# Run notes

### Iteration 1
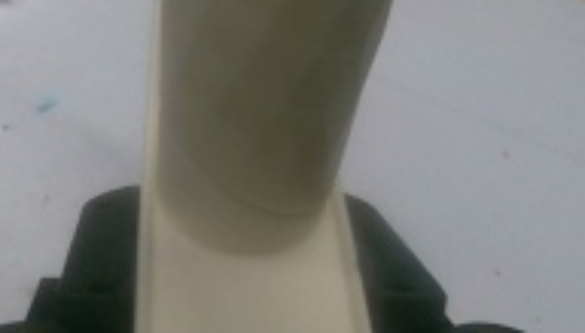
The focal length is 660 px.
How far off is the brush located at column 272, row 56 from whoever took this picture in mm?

Around 78 mm.


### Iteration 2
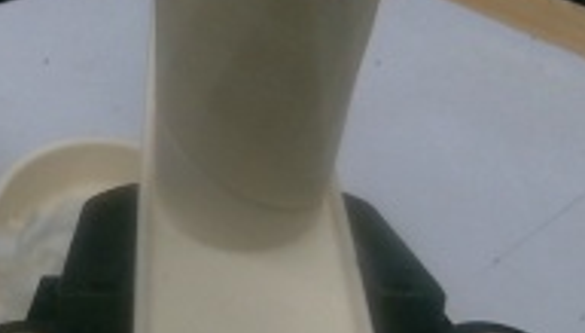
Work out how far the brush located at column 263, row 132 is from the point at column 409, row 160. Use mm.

Around 195 mm.

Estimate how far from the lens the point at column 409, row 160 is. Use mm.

Around 273 mm.

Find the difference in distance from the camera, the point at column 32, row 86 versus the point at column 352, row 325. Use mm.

Around 206 mm.

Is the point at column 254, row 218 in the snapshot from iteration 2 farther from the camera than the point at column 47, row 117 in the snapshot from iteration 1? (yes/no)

No.

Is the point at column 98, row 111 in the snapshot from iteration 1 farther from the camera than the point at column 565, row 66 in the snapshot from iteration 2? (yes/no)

No.


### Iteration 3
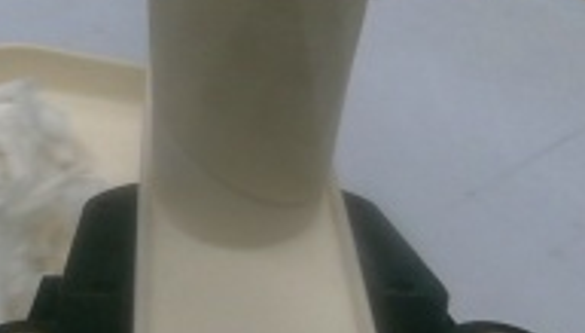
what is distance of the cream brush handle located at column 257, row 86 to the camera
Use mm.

Around 81 mm.

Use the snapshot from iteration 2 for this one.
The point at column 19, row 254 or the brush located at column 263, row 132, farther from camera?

The point at column 19, row 254.

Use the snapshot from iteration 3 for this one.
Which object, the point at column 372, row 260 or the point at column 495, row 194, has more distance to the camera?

The point at column 495, row 194.

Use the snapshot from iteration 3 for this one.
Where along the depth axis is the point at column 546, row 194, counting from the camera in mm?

Around 230 mm.

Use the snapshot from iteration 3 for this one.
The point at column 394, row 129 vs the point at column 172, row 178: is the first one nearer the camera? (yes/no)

No.

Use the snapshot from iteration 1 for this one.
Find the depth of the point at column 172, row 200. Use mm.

Around 91 mm.

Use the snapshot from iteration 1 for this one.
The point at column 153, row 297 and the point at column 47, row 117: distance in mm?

Around 231 mm.

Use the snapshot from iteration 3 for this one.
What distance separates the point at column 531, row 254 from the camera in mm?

Around 208 mm.

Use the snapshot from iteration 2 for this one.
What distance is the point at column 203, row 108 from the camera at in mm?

Around 84 mm.

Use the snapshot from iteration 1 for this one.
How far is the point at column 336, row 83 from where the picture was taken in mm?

Around 84 mm.

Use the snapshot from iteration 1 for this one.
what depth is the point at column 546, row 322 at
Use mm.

Around 253 mm.

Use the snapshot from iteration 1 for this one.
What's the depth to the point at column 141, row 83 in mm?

Around 315 mm.

